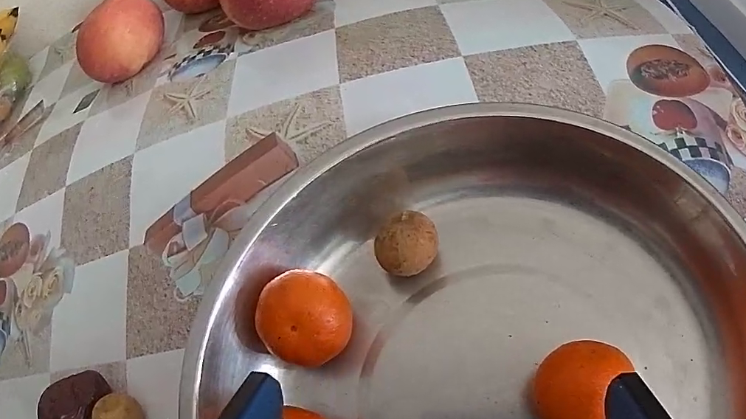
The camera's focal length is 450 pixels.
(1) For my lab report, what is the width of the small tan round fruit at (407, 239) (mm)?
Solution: About 26 millimeters
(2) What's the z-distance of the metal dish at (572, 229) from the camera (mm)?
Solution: About 186 millimeters
